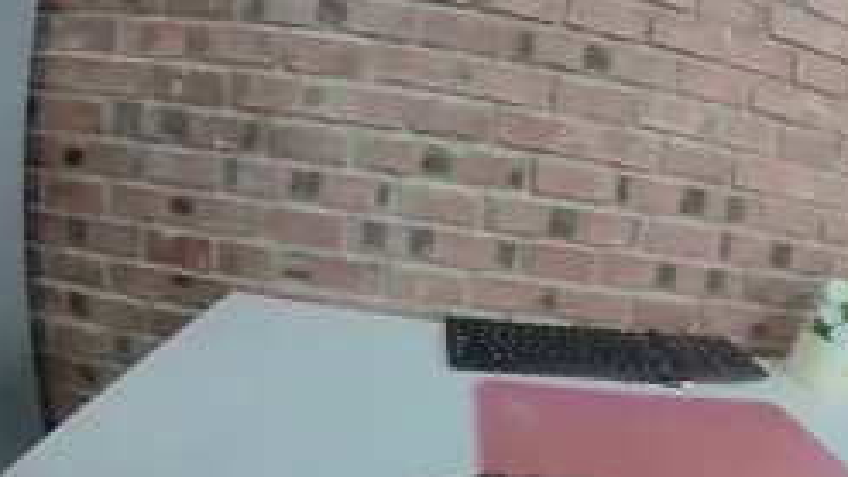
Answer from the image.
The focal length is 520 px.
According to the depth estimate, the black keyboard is six hundred twenty-six millimetres from the camera.
